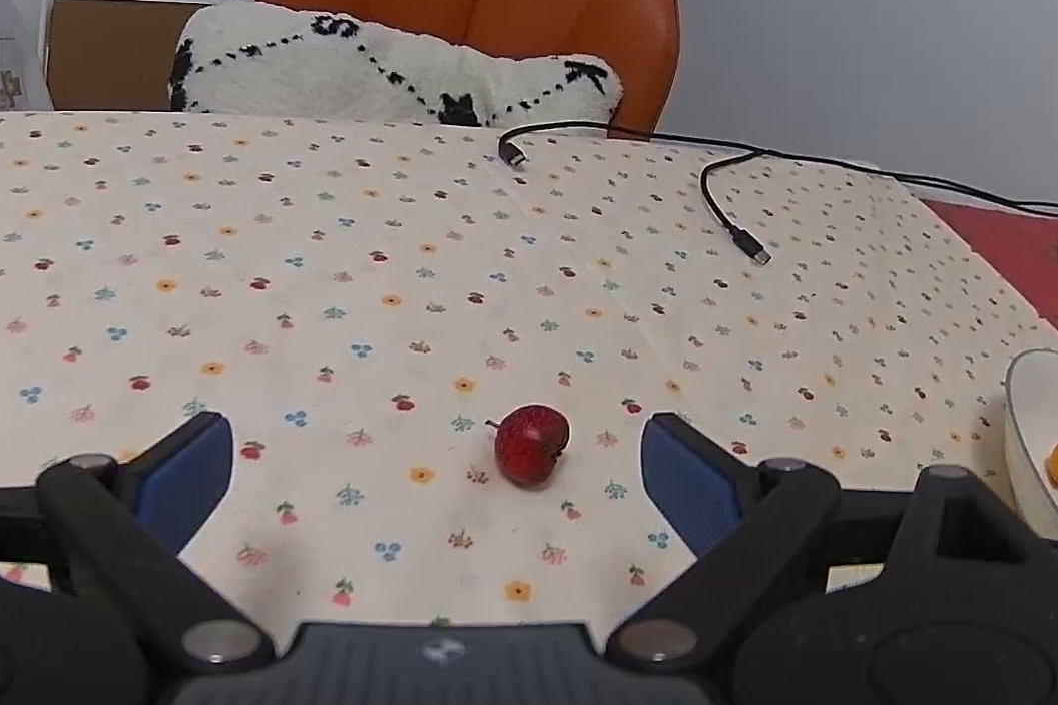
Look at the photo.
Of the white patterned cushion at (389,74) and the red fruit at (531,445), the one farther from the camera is the white patterned cushion.
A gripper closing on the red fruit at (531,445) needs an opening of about 2cm.
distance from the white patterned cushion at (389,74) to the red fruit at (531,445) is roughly 59cm
